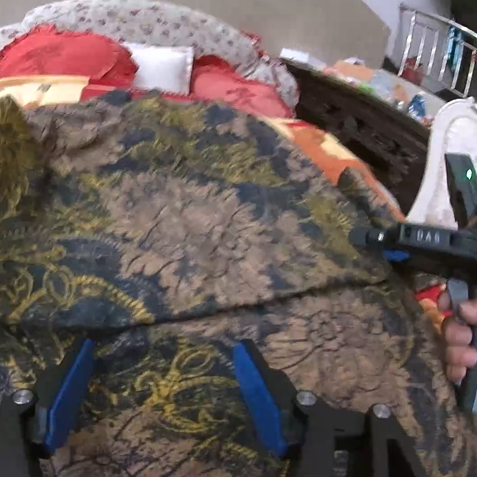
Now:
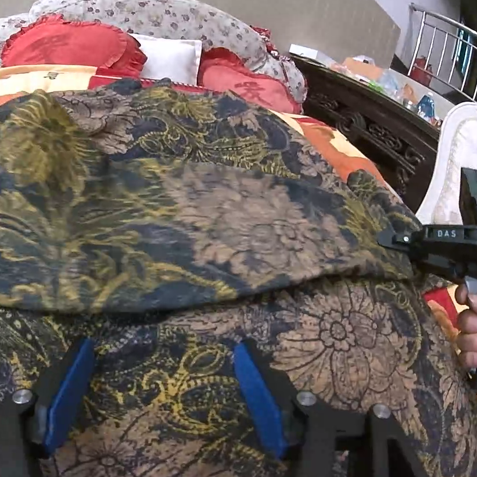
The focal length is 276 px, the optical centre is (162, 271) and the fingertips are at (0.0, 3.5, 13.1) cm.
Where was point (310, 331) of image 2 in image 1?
[298, 332]
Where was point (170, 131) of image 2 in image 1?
[160, 140]
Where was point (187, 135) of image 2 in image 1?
[177, 144]
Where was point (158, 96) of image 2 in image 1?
[148, 106]
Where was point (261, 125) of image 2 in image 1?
[250, 132]
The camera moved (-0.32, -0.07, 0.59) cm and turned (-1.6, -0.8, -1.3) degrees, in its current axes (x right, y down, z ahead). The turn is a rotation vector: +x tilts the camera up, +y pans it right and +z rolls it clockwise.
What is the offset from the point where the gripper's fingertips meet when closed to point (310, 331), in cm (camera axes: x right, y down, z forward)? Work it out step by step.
Same point in image 1: (298, 332)
Lens distortion: too large to triangulate
Depth ≈ 13.5 cm
Right of the camera ≈ 8.2 cm
Down from the camera ≈ 3.4 cm
Offset = (right, down, depth) - fingertips = (8.2, 3.4, 13.5) - (0.0, 3.5, 13.1) = (8.2, -0.1, 0.4) cm
Between the fingers? no
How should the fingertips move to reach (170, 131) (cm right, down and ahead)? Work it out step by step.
Same point in image 1: (160, 140)
Lens distortion: too large to triangulate
Depth ≈ 23.1 cm
Right of the camera ≈ 0.7 cm
Down from the camera ≈ -12.9 cm
Offset = (right, down, depth) - fingertips = (0.7, -12.9, 23.1) - (0.0, 3.5, 13.1) = (0.7, -16.4, 10.0) cm
Between the fingers? no
